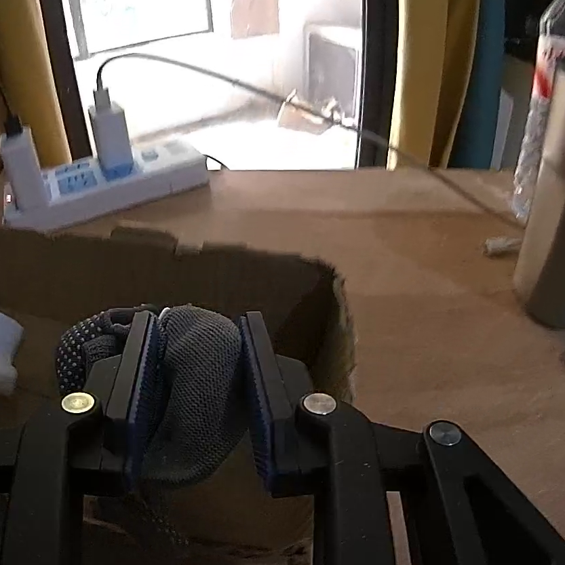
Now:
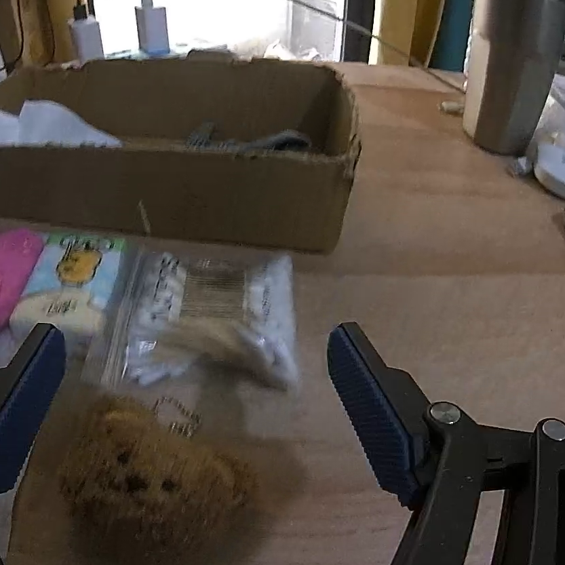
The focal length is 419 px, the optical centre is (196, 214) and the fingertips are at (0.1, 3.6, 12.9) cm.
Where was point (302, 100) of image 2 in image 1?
[285, 300]
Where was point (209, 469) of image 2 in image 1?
out of view
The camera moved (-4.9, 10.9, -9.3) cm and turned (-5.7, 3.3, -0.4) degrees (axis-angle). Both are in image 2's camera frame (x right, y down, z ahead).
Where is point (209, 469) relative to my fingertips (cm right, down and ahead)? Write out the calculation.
Same point in image 1: out of view, so can't triangulate
Estimated depth ~ 12.4 cm
Right of the camera ~ 0.5 cm
Down from the camera ~ 8.7 cm
From the fingertips = (right, down, depth) - fingertips = (0.5, 8.7, 12.4) - (0.1, 3.6, 12.9) = (0.4, 5.1, -0.5) cm
Would the fingertips close on that exact spot? no
